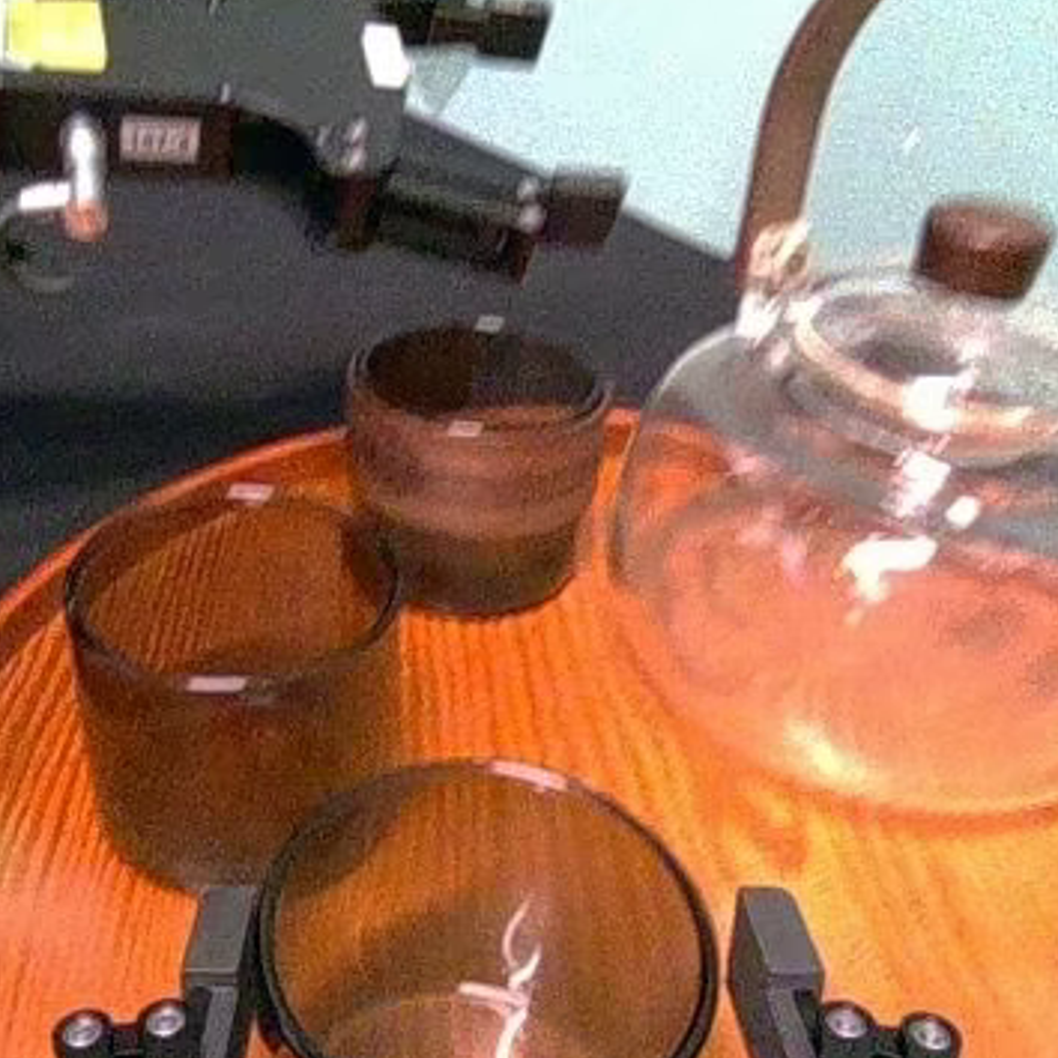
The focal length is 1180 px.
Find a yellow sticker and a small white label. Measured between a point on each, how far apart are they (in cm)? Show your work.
Yellow sticker: at (52, 31), depth ≈ 27.8 cm
Small white label: at (153, 141), depth ≈ 28.4 cm
Gap in the image plane ≈ 3.3 cm
Depth gap = 28.4 - 27.8 = 0.6 cm
Straight-line distance = √(gap in the image plane² + depth gap²) = √(3.3² + 0.6²) = 3.4 cm
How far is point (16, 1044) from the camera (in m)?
0.212
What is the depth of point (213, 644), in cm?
27.9
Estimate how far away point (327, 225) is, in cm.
28.5
